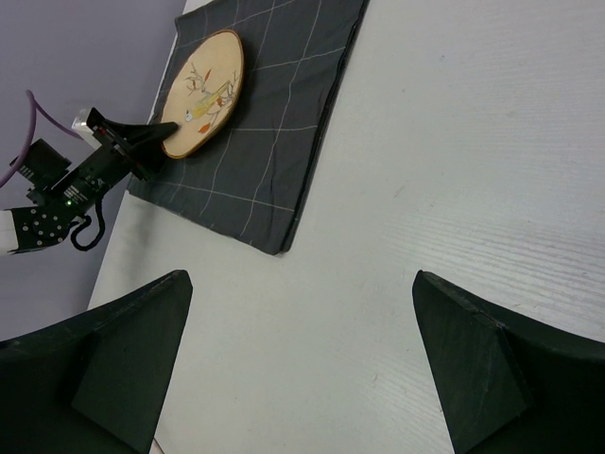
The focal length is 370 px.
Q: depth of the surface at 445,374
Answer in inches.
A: Approximately 4.5 inches
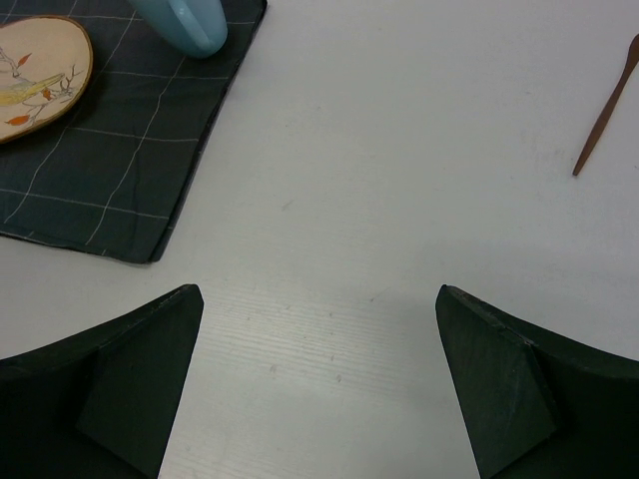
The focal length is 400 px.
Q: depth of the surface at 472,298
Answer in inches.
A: Approximately 4.8 inches
